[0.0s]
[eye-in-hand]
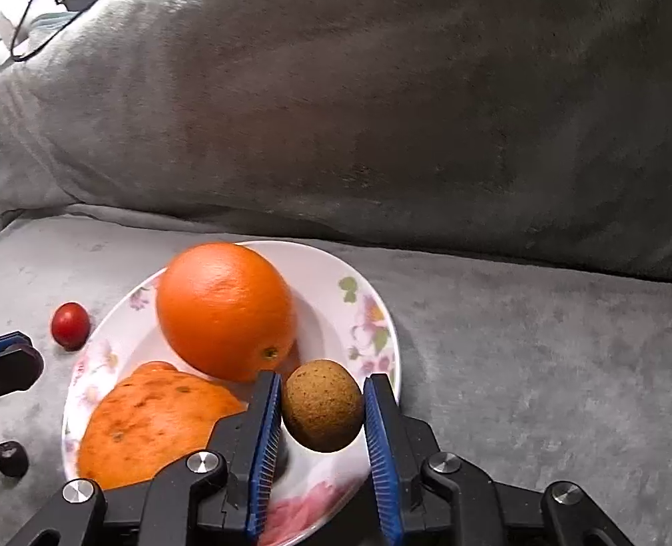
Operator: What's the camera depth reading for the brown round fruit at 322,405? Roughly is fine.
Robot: around 0.11 meters
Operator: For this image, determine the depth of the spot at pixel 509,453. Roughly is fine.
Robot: around 0.15 meters
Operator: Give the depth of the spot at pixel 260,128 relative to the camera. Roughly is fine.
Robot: around 0.23 meters
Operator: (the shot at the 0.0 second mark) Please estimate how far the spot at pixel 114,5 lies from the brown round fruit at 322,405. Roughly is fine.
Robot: around 0.28 meters
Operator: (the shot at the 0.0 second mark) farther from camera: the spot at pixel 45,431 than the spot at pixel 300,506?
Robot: yes
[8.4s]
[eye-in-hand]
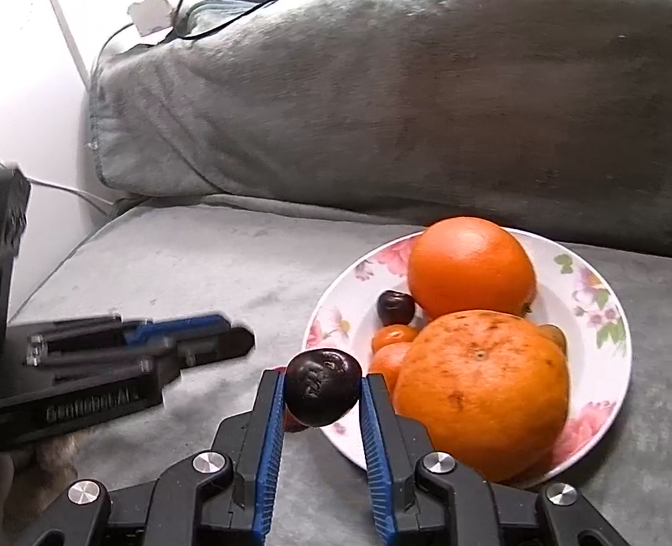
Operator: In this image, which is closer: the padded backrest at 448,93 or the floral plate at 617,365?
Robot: the floral plate
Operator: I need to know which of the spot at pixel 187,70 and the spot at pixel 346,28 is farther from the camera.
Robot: the spot at pixel 187,70
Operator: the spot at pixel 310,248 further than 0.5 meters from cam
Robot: no
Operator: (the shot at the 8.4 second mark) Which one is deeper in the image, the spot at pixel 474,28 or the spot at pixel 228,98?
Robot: the spot at pixel 228,98
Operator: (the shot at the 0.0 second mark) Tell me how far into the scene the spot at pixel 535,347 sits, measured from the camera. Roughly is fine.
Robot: around 0.19 meters
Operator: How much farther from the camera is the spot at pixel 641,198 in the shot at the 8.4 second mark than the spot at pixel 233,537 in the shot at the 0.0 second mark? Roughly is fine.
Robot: 0.17 meters
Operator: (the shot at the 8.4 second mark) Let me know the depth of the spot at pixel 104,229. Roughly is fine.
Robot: around 0.49 meters
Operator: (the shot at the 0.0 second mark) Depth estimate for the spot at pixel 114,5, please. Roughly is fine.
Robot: around 0.20 meters
